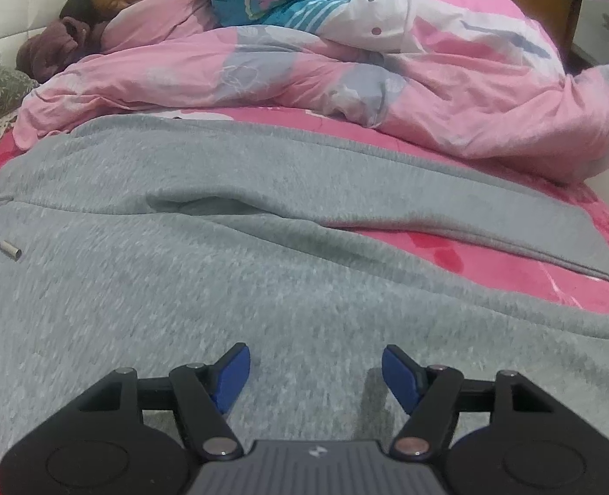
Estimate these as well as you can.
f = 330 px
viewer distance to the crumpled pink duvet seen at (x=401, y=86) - 56.2 cm
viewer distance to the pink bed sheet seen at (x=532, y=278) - 27.5 cm
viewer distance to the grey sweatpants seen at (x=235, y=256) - 20.4 cm
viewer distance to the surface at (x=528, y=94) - 48.6 cm
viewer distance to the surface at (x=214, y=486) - 4.5 cm
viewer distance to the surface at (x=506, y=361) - 17.5 cm
